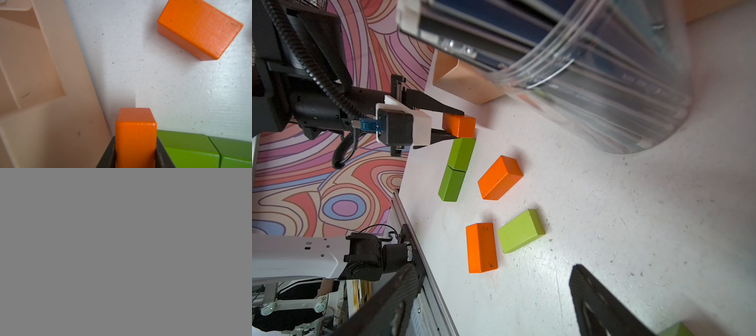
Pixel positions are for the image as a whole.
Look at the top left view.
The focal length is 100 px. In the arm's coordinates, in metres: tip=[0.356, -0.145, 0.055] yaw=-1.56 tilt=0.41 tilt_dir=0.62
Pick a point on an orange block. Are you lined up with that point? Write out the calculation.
Orange block: at (135, 137)
Spot straight below the gripper: (134, 141)
Offset right in the image ~ 0.005 m
Offset up in the image ~ 0.018 m
Image right, in the arm's axes = (cos(yaw), sin(yaw)) = (cos(-1.56), sin(-1.56)) = (0.011, -1.000)
Image up, in the arm's axes = (-sin(yaw), cos(yaw)) = (1.000, 0.011)
Move = offset right * image right + offset up * image up = 0.005 * (0.011, -1.000) + 0.018 * (1.000, 0.011) = (0.018, -0.005) m
Target = tip + move = (0.356, -0.145) + (0.018, -0.005) = (0.374, -0.150) m
Length of the move = sqrt(0.018**2 + (-0.005)**2) = 0.019 m
Lined up (within 0.02 m)? 0.019 < 0.02, so yes
